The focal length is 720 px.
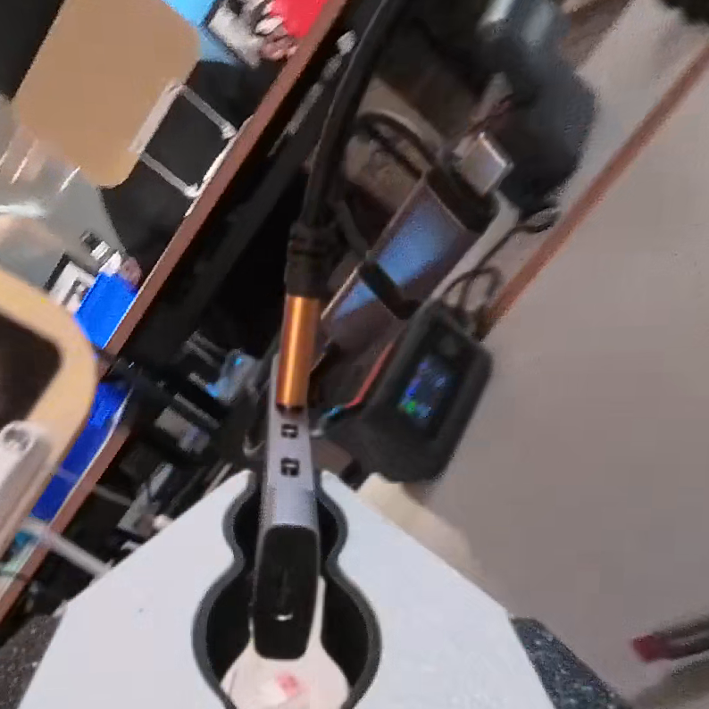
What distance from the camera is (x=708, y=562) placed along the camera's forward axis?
194 mm

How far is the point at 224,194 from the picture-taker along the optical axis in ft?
5.387

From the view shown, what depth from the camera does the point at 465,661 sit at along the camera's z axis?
83mm

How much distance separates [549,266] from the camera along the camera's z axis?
0.403 metres

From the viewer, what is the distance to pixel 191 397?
199.4cm
